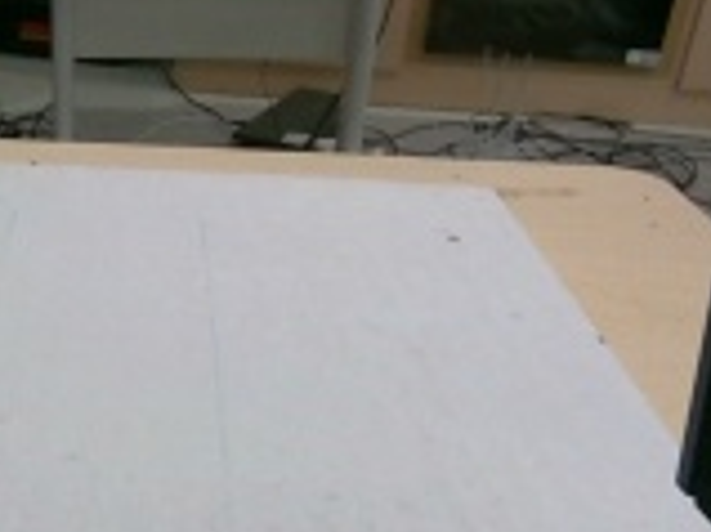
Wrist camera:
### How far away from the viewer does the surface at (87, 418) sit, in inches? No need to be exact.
I'd estimate 10 in.

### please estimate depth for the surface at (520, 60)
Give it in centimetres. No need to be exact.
It's about 279 cm away.

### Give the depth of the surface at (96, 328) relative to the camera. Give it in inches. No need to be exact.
Its depth is about 11 in.

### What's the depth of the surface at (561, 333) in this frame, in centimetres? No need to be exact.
Maybe 33 cm.

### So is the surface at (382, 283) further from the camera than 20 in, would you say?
No

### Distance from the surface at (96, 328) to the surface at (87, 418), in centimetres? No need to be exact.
Somewhere around 5 cm.

